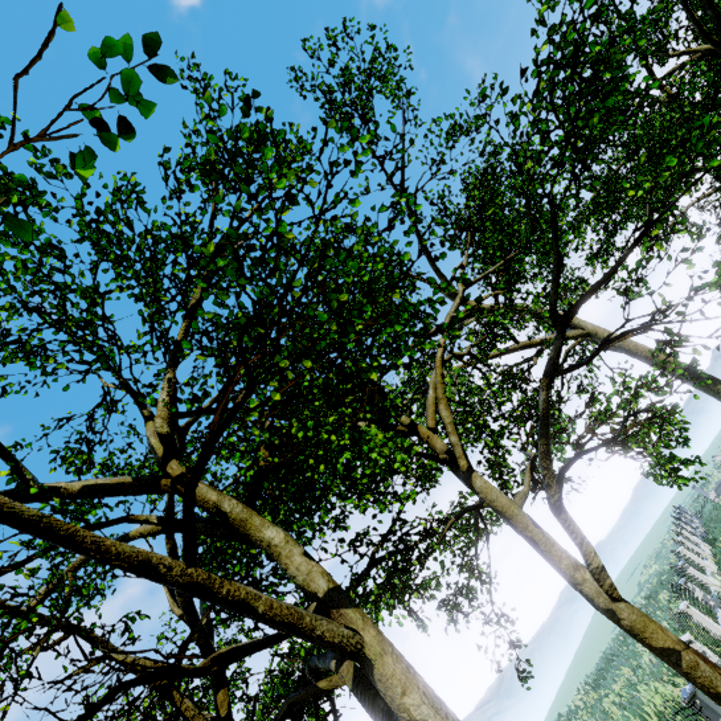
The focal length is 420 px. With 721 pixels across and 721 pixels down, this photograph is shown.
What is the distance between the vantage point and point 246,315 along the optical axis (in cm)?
590

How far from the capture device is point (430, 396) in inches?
490

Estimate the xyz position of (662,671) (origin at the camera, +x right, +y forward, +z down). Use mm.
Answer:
(14488, 19427, 14937)

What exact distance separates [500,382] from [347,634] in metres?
10.9

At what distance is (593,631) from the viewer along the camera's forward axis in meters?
66.0

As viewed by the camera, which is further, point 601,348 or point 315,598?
point 601,348

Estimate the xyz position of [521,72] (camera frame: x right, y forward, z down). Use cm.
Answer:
(231, 609, -410)

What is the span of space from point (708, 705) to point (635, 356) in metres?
17.2

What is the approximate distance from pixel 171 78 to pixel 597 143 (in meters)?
37.7

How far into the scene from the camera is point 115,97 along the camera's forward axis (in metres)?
2.48

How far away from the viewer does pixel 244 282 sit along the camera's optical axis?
17.1ft

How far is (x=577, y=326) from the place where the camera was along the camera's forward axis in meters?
24.7

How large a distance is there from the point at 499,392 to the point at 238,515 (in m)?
10.1

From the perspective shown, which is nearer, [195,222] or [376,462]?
[376,462]

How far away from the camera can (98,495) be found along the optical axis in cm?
753

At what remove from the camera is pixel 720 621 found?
1512 centimetres

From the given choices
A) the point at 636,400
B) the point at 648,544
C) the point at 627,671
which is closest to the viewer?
the point at 636,400

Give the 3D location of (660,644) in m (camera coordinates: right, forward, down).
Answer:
(5.16, 6.97, 4.89)

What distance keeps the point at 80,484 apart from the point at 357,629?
17.9 ft

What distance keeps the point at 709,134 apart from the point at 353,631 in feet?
27.8

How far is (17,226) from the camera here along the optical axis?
2.15 meters

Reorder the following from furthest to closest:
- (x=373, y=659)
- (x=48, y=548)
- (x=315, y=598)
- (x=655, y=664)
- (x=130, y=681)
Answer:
1. (x=655, y=664)
2. (x=48, y=548)
3. (x=315, y=598)
4. (x=373, y=659)
5. (x=130, y=681)
